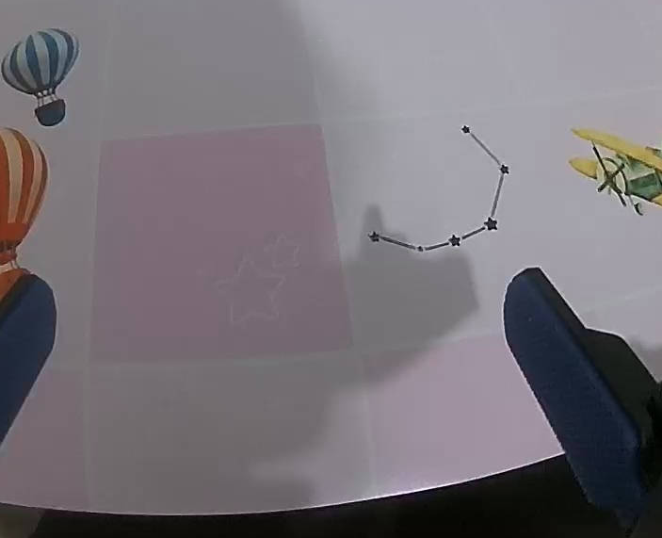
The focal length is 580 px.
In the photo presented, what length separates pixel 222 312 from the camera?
0.208 metres

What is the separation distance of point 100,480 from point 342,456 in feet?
0.271

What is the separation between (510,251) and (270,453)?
0.118m

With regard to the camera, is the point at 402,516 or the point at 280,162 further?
the point at 280,162

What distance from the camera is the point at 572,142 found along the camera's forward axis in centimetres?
24.5

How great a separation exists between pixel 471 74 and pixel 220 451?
19.5 cm

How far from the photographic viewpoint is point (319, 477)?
19.0 cm

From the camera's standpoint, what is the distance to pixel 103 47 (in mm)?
248

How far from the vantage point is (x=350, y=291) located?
215mm

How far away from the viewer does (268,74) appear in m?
0.249

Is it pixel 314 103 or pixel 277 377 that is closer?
pixel 277 377

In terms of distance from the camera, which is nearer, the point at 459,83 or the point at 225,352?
the point at 225,352

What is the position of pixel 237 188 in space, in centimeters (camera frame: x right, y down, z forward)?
(-3.7, -3.1, 22.7)

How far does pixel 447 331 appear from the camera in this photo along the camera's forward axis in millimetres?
212

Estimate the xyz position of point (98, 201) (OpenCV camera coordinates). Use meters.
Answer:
(-0.093, -0.025, 0.219)

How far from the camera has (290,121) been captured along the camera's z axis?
0.240 metres

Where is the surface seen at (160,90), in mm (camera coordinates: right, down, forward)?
(-76, -78, 242)

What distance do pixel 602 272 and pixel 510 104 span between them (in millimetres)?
88

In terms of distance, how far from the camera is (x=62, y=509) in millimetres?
177

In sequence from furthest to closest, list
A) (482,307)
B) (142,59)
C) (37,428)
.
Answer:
(142,59) → (482,307) → (37,428)

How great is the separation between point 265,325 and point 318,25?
14.8 centimetres

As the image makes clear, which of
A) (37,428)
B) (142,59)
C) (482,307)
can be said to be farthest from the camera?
(142,59)

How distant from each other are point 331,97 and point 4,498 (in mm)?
213
